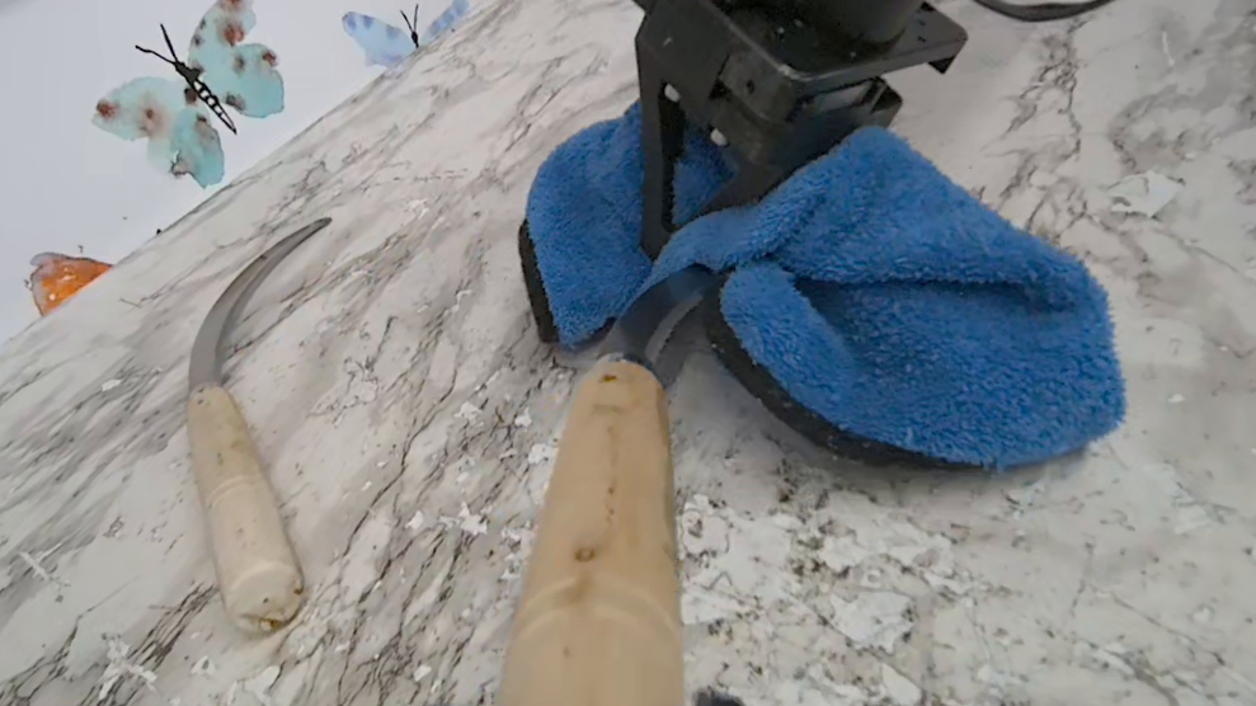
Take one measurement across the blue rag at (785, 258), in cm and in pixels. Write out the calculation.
Physical size ≈ 18.9 cm
Opposite edges: (541, 167), (1122, 384)
Apparent size = √((1122 - 541)² + (384 - 167)²) = 620 px
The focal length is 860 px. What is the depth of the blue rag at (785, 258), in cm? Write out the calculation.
Distance from the camera = focal length × physical size / apparent size = 860 × 18.9 / 620 = 26.2 cm
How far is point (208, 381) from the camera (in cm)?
37.7
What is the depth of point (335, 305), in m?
0.421
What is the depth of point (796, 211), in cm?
24.0
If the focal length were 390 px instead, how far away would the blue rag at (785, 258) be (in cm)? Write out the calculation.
Distance from the camera = focal length × physical size / apparent size = 390 × 18.9 / 620 = 11.9 cm
